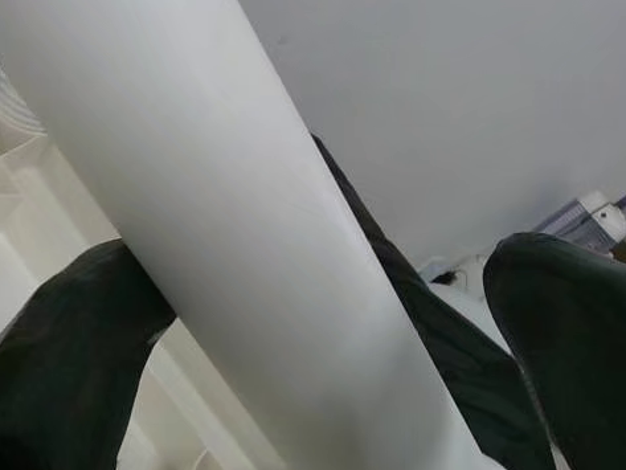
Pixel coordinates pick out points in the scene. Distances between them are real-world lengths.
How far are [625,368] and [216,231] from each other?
5.4cm

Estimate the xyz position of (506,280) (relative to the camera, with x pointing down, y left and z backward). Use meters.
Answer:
(0.008, -0.033, -0.095)

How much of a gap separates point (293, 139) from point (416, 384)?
0.043 meters

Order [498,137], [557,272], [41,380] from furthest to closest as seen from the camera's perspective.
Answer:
[498,137]
[557,272]
[41,380]

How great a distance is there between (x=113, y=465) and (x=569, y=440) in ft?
0.223

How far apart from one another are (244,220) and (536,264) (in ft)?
0.157

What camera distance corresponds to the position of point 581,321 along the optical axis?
77 mm

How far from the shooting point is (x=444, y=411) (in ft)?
0.299

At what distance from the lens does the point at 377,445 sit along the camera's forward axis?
82mm

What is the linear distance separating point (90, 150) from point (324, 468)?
2.29 inches

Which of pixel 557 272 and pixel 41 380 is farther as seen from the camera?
pixel 557 272

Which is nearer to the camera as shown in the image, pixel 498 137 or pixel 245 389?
pixel 245 389

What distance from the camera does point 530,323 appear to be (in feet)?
0.294

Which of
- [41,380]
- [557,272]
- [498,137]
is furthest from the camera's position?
[498,137]

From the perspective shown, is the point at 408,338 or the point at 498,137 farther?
the point at 498,137

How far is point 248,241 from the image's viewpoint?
0.072 m

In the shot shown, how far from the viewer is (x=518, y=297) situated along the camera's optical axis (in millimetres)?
92

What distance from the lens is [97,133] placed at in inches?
2.71

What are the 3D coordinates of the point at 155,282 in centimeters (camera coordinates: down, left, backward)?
(0.7, 2.4, -8.1)

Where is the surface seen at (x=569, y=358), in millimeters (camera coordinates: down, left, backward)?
(18, -37, -80)

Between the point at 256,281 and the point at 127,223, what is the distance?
2.0 centimetres

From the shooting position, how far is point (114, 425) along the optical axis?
73 millimetres

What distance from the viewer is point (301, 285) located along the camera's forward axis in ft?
0.244
